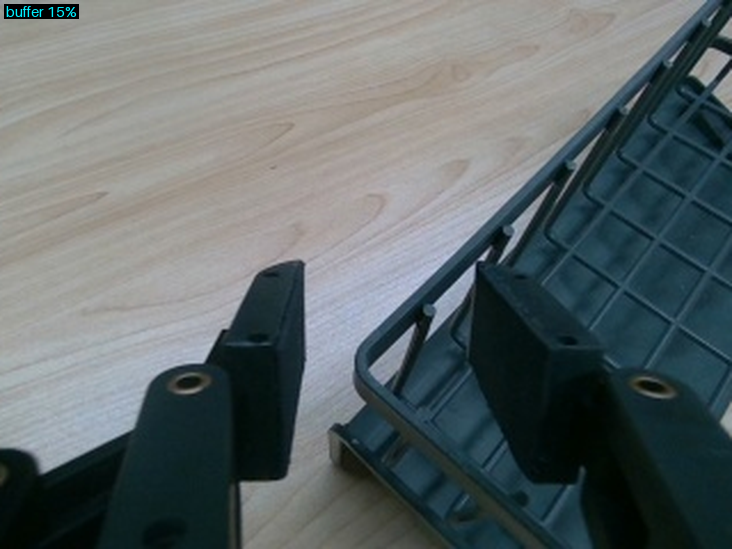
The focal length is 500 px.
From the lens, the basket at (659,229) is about 24cm away.
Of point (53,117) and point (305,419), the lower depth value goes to point (305,419).
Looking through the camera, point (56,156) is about 23cm away.
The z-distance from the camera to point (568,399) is 8cm.
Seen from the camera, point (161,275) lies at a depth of 21cm.
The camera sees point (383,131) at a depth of 26cm.
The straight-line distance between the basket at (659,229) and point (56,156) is 29cm.
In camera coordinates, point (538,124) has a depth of 27cm.
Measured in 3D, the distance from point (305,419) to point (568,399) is 13cm.
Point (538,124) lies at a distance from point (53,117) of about 26cm.
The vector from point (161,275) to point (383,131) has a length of 13cm.
